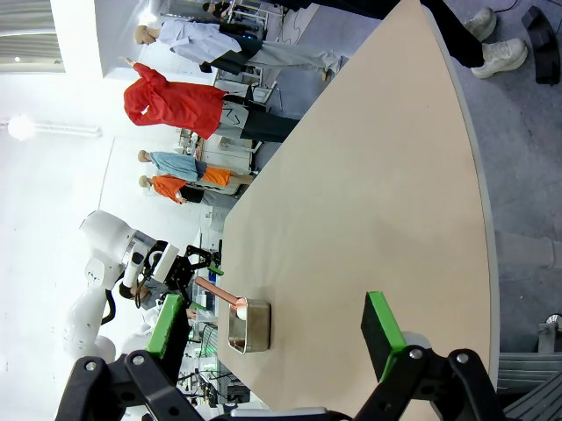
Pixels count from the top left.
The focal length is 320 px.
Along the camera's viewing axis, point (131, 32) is 3.436m out.
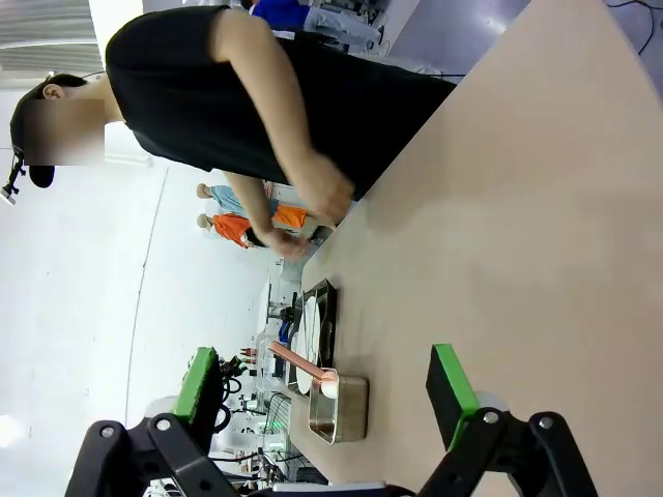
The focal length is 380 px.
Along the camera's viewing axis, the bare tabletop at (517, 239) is 0.311m out.
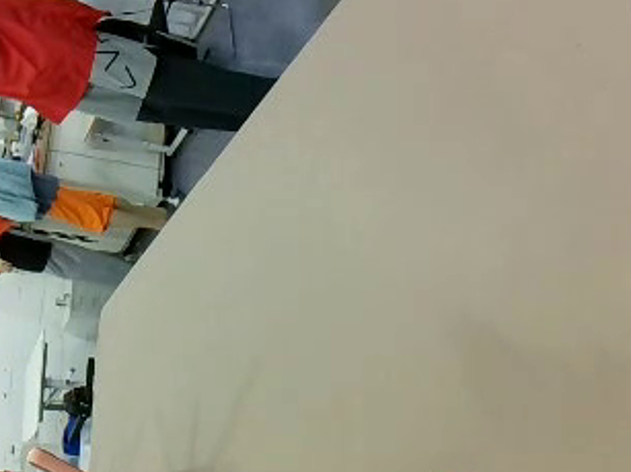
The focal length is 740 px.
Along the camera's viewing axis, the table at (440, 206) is 0.402m out.
